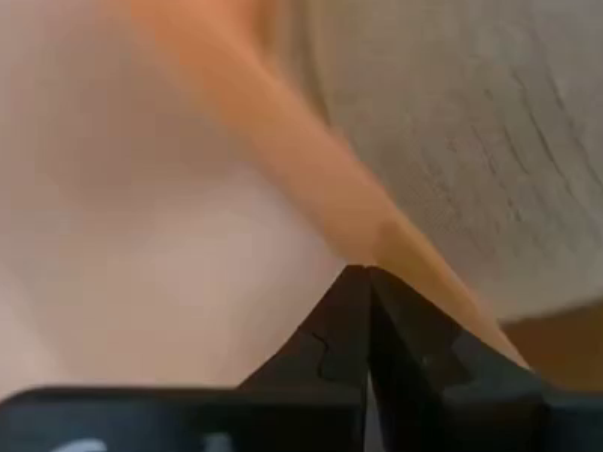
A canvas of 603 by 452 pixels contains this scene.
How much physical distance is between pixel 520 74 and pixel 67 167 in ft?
0.44

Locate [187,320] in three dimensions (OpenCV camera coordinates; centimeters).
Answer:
(-3.4, 2.8, 14.8)

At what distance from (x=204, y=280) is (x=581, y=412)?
122 millimetres

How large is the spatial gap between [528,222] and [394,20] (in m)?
0.08

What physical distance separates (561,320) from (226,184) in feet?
0.48

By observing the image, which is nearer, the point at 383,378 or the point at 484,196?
the point at 383,378

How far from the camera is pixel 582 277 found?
18.0cm

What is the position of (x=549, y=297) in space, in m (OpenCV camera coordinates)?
(0.093, 0.027, 0.180)

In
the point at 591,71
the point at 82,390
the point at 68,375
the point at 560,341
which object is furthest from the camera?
the point at 560,341

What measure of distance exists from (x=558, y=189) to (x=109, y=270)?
0.482 ft

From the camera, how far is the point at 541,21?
14.7 cm

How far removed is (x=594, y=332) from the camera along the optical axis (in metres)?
0.19

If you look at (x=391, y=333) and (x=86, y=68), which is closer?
(x=391, y=333)

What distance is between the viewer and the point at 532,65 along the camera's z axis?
0.493 feet

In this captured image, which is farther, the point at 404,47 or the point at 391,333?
the point at 404,47

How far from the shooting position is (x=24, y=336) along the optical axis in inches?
5.01

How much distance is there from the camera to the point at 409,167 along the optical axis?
149 mm

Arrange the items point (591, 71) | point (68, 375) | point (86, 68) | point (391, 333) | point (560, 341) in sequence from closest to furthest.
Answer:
1. point (391, 333)
2. point (86, 68)
3. point (68, 375)
4. point (591, 71)
5. point (560, 341)

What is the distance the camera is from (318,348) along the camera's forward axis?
0.07m

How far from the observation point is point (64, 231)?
4.89 inches

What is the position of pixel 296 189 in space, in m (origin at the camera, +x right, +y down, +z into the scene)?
(-0.001, -0.011, 0.147)

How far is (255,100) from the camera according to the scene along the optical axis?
128 mm

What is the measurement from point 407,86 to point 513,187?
5.2 centimetres
